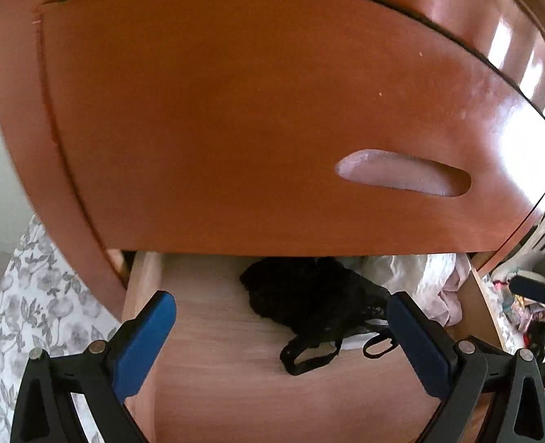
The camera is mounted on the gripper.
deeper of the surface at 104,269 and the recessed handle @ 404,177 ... surface at 104,269
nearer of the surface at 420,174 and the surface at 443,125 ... surface at 443,125
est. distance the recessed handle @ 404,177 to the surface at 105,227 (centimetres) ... 18.2
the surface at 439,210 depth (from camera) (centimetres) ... 14.7
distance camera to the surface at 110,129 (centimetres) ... 8.9
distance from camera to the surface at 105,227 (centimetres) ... 13.4
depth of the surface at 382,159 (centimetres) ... 11.7
